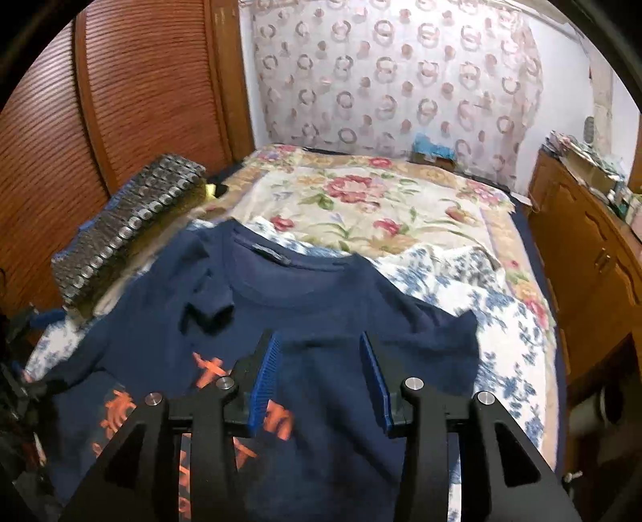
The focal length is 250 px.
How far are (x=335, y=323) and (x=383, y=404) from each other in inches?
5.64

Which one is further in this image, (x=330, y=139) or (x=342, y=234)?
(x=330, y=139)

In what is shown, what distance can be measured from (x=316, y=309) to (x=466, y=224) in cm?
78.4

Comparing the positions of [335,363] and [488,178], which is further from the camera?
[488,178]

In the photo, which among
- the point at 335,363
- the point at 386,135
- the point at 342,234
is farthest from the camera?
the point at 386,135

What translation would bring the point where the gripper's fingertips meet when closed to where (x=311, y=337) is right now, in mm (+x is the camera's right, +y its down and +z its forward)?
(-8, 16, 75)

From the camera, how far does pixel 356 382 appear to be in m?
0.174

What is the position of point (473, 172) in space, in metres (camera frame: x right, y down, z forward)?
(1.109, -0.743, 1.457)

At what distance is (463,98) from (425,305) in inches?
70.51

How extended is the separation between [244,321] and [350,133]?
74.82 inches

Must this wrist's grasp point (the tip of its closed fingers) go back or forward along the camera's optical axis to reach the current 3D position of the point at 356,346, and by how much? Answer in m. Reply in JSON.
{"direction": "forward", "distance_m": 0.066}

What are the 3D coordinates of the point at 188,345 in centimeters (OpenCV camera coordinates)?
(-11.8, 6.3, 19.6)

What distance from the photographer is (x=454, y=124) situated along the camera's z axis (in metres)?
1.333

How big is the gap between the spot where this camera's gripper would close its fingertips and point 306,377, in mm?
66

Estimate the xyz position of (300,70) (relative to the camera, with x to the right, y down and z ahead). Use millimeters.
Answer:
(-150, -1574, 1451)

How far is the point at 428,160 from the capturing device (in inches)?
55.37

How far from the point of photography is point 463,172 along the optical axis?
1474 millimetres

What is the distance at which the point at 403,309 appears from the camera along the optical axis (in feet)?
0.686

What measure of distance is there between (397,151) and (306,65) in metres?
0.990

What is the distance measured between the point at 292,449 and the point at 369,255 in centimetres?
54.4

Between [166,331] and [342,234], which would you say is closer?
[166,331]

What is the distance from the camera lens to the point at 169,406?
0.063 meters

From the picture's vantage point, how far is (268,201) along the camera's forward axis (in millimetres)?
902

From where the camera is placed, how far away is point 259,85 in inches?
63.97

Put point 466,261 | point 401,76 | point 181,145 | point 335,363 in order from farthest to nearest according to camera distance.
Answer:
1. point 401,76
2. point 181,145
3. point 466,261
4. point 335,363

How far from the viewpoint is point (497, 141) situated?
1.230 m

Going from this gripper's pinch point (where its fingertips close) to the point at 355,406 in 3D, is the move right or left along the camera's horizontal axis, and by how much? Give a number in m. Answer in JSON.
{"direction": "right", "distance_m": 0.024}
